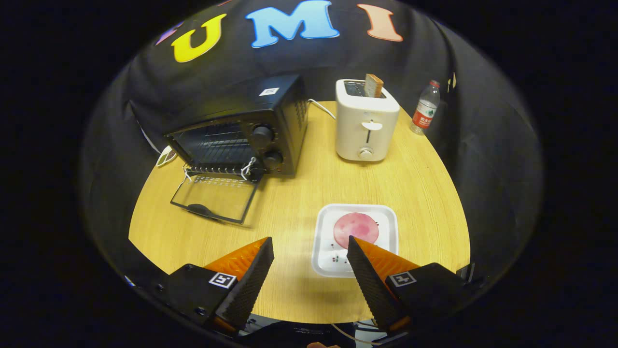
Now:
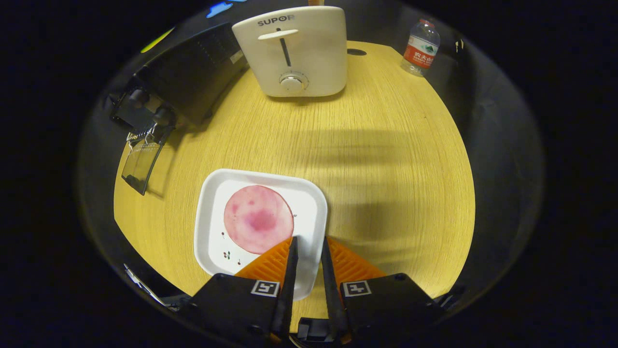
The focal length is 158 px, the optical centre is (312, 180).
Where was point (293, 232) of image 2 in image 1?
[378, 235]
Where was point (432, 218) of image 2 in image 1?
[440, 218]
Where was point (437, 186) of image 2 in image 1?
[438, 203]
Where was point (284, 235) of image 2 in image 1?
[374, 238]
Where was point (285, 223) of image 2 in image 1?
[374, 231]
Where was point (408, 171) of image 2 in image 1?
[423, 198]
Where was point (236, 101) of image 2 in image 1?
[313, 157]
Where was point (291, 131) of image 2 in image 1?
[363, 182]
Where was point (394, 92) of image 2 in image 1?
[409, 153]
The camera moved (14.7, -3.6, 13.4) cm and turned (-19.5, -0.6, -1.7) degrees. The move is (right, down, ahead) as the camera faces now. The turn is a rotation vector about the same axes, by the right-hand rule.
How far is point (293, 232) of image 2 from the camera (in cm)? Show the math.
In image 1: (378, 235)
Lens distortion: too large to triangulate
Depth by eye ≈ 15.1 cm
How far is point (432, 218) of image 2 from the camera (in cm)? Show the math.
In image 1: (440, 218)
Lens distortion: too large to triangulate
Depth by eye ≈ 13.7 cm
